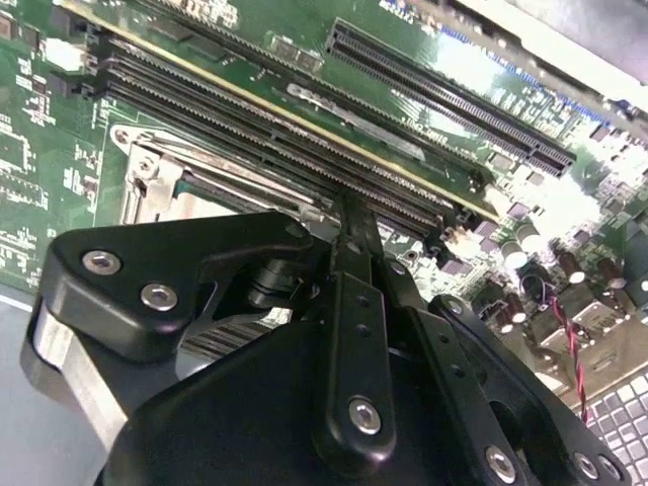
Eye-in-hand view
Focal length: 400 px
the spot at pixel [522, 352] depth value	7.1 inches.
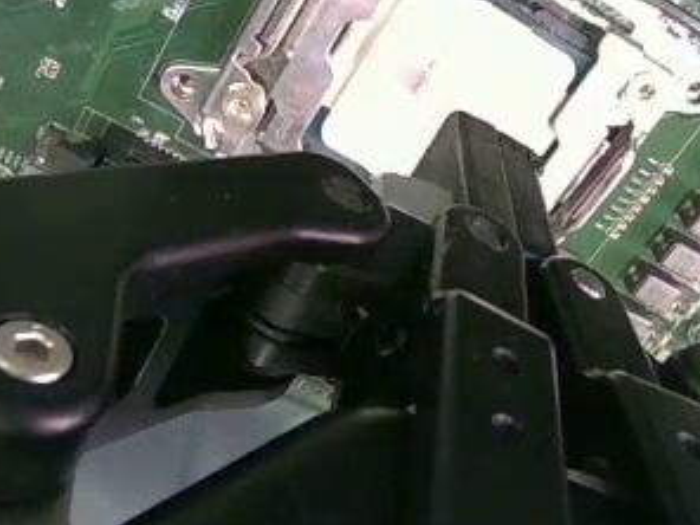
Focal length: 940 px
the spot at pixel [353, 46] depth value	7.4 inches.
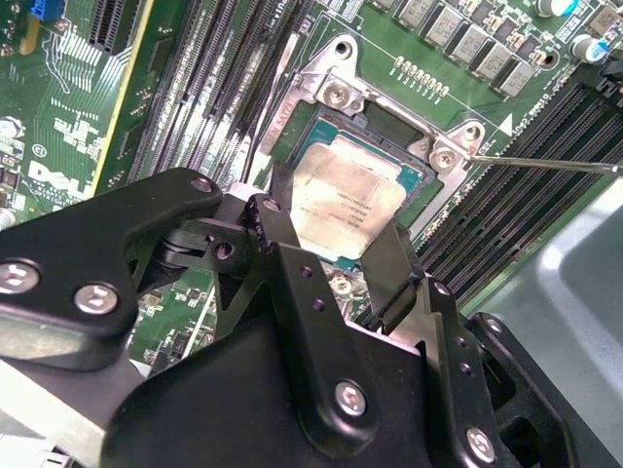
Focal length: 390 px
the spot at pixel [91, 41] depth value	4.7 inches.
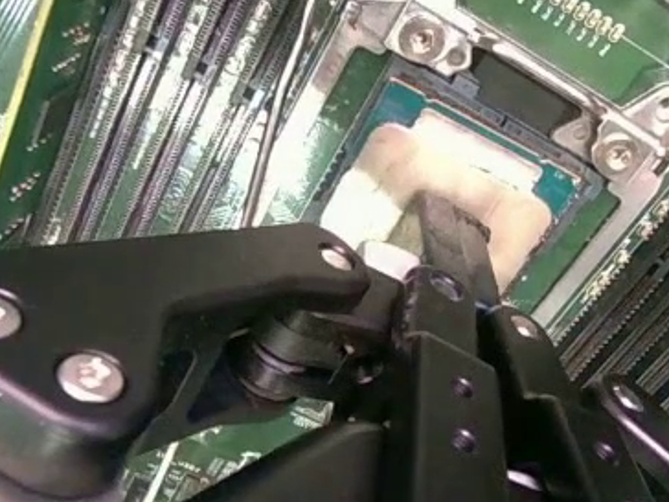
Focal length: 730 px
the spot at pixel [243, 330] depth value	4.3 inches.
